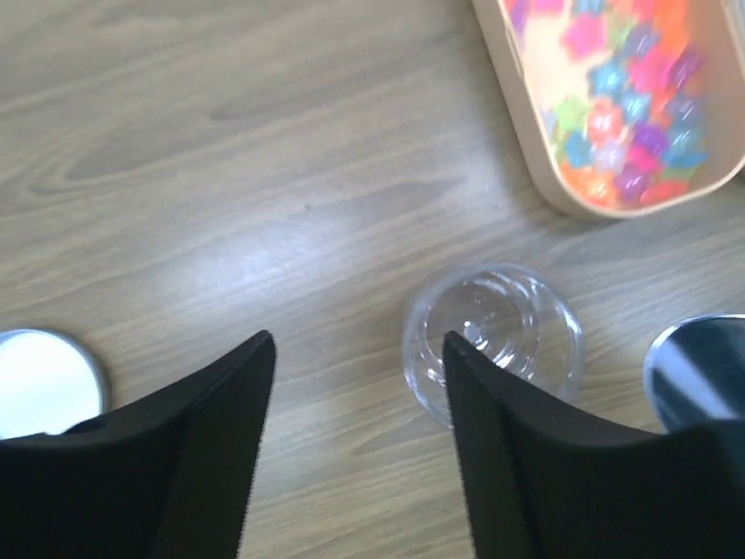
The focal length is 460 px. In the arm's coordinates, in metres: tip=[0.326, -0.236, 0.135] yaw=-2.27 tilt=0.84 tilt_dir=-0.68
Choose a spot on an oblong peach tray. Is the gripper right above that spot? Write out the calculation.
Oblong peach tray: at (717, 20)
Spot straight below the gripper: (369, 310)
Gap right in the picture ≈ 0.171 m
Gap up in the picture ≈ 0.144 m
Picture right, in the arm's axes = (cos(yaw), sin(yaw)) = (cos(-2.27), sin(-2.27)) = (-0.644, -0.765)
Picture up, in the arm's axes = (-sin(yaw), cos(yaw)) = (0.765, -0.644)
Move = gap right × picture right + gap up × picture up = 0.171 × (-0.644, -0.765) + 0.144 × (0.765, -0.644) = (0.000, -0.224) m
Target = tip + move = (0.326, -0.236) + (0.000, -0.224) = (0.326, -0.460) m
Distance to move = √(0.000² + (-0.224)²) = 0.224 m
Lined up (within 0.02 m)? 0.224 ≥ 0.02, so no
